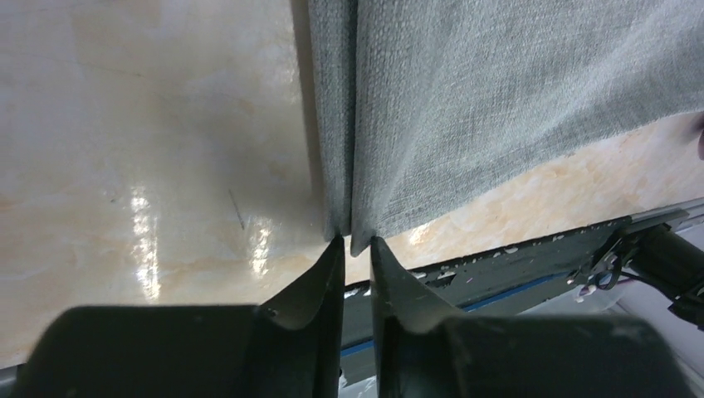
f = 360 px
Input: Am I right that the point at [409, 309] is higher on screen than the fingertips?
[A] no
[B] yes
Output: [A] no
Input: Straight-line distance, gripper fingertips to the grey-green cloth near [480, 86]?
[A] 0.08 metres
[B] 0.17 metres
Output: [A] 0.08 metres
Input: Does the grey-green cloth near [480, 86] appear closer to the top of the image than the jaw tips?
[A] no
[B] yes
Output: [B] yes
